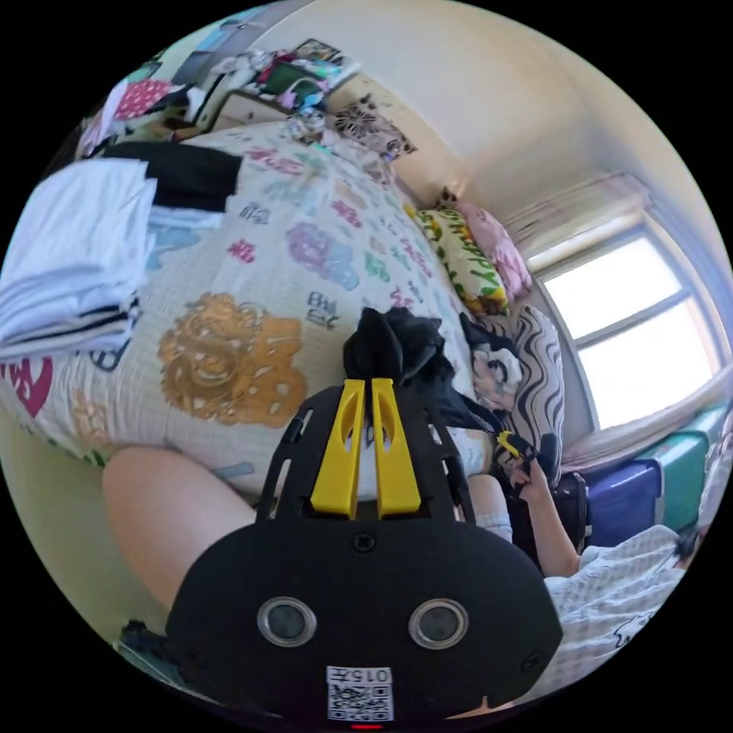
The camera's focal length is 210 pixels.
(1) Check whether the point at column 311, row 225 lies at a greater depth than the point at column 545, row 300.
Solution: No.
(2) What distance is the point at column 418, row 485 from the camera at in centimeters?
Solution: 6.6 cm.
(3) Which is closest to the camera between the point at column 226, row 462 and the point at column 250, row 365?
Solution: The point at column 226, row 462.
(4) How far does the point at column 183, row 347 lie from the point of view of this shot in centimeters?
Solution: 18.4 cm.
